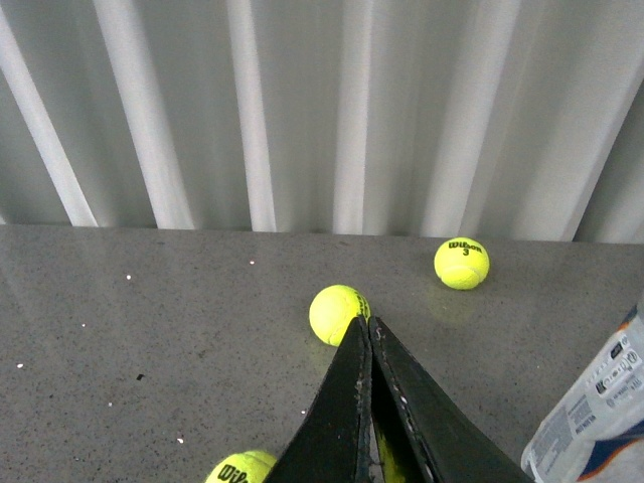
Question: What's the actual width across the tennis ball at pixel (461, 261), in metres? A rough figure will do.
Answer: Roughly 0.07 metres

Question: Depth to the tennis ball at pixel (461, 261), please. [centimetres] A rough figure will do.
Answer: Roughly 50 centimetres

